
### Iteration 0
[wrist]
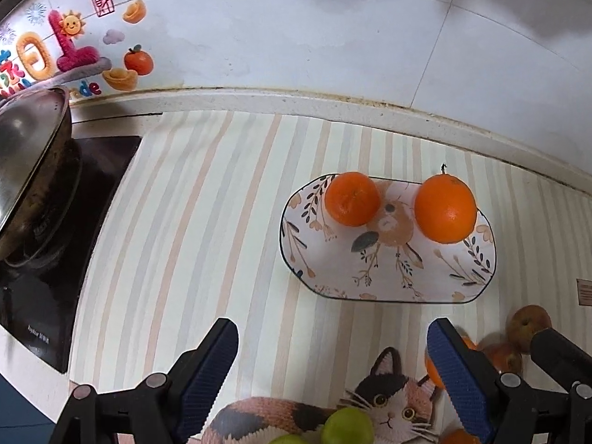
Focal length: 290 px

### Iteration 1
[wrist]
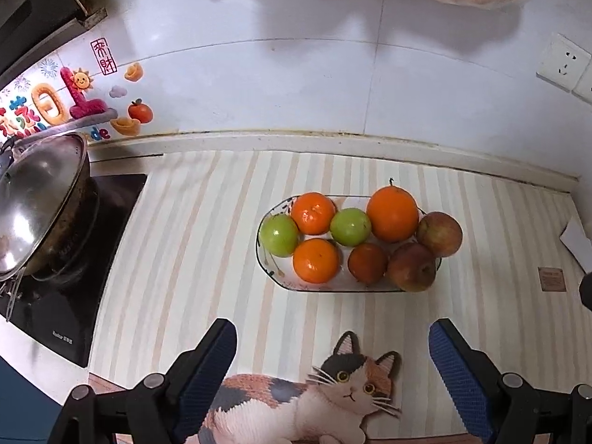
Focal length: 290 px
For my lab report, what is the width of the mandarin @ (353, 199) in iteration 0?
Something like 6.2 cm.

